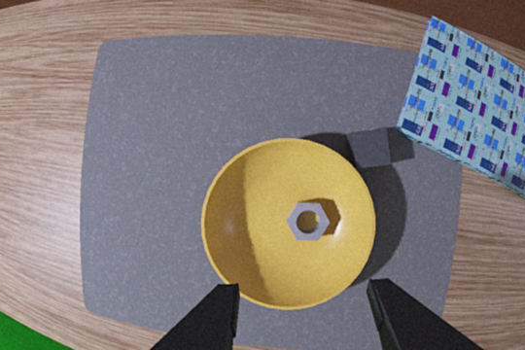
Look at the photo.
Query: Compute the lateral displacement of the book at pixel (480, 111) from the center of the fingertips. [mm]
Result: Right 235 millimeters.
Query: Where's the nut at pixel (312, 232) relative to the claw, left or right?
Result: Right.
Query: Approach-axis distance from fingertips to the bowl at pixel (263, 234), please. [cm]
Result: 18.9 centimeters.
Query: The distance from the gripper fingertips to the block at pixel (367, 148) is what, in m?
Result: 0.213 meters.
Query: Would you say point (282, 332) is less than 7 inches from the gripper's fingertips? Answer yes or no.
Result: No.
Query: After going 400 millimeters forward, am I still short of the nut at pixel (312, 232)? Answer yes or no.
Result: No.
